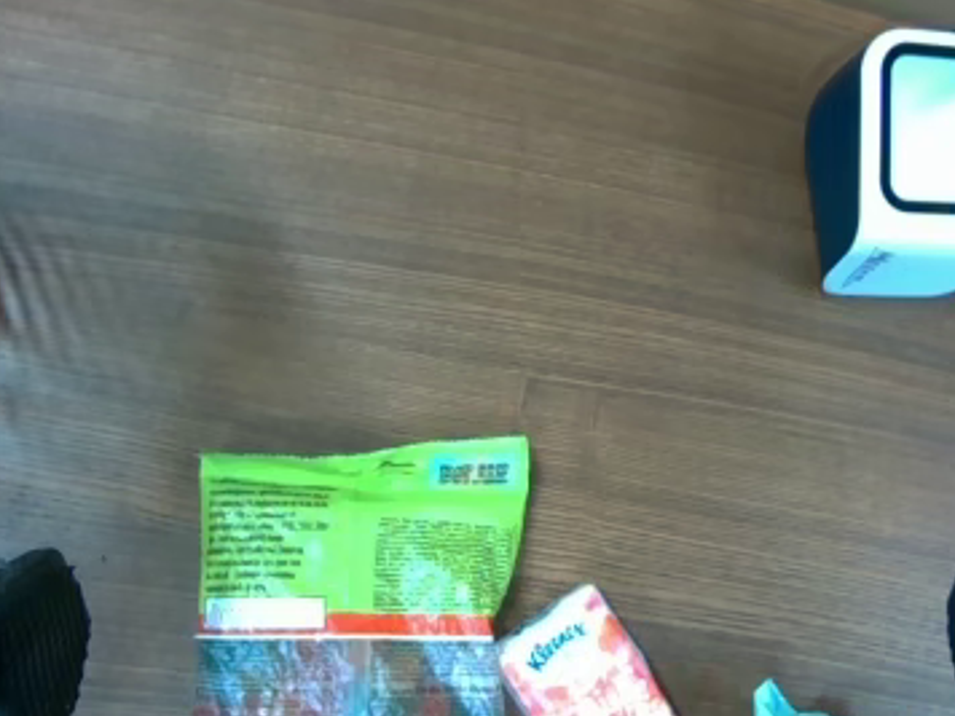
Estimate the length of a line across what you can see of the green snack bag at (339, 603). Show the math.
Real size ≈ 12.1 cm
Endpoints: (199, 603), (497, 603)
Apparent size = 497 - 199 = 298 px
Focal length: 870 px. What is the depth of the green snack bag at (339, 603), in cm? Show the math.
Depth = focal length * real size / apparent size = 870 * 12.1 / 298 = 35.3 cm
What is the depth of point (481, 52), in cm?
48.8
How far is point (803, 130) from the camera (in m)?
0.511
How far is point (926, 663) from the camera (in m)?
0.417
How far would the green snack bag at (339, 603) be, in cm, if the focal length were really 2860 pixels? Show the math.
Depth = focal length * real size / apparent size = 2860 * 12.1 / 298 = 116.1 cm
